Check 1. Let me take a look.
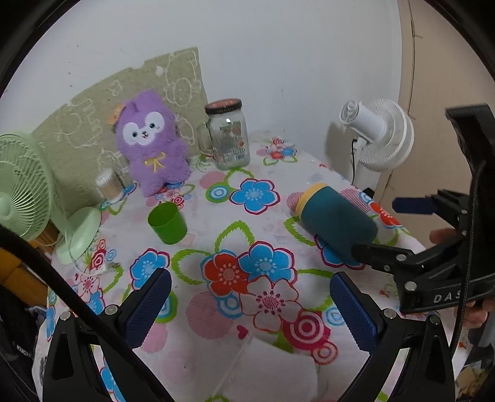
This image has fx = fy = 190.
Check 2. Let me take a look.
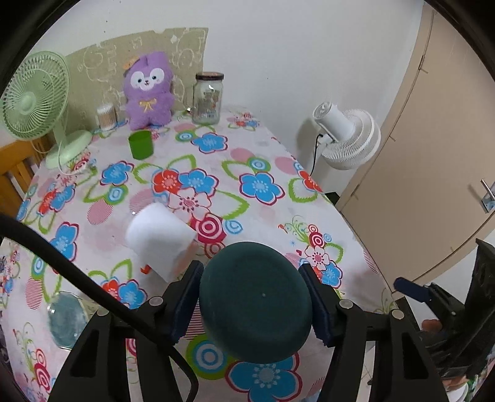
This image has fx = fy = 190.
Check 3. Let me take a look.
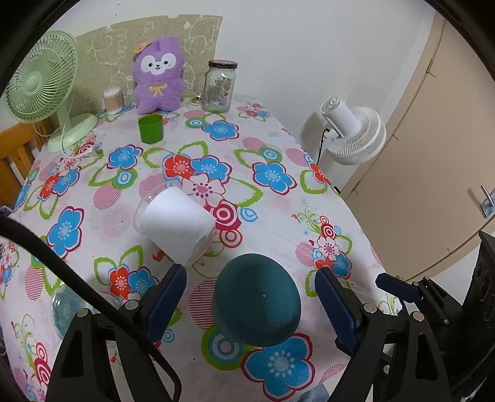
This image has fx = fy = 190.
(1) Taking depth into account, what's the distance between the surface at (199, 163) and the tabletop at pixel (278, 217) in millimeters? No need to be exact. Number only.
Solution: 163
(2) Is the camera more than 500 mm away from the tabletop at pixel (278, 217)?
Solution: no
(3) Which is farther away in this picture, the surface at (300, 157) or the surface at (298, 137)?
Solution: surface at (298, 137)
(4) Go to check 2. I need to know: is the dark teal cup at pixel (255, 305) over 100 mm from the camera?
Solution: no
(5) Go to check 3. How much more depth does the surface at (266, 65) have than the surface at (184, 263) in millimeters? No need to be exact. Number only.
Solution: 315
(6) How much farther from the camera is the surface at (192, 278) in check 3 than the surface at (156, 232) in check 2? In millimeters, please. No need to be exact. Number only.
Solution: 27
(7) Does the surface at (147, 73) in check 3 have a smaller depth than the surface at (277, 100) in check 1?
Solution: yes
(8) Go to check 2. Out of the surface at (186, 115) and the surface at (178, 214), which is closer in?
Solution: surface at (178, 214)
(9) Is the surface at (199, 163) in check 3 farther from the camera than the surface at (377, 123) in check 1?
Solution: no
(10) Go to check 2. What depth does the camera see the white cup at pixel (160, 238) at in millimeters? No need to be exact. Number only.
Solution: 177
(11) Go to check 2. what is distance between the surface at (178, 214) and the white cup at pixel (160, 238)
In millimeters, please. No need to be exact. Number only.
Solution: 99
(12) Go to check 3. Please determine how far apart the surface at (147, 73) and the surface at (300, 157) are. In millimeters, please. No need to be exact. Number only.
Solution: 435
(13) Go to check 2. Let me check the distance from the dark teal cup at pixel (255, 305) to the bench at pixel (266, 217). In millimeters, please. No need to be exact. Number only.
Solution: 222
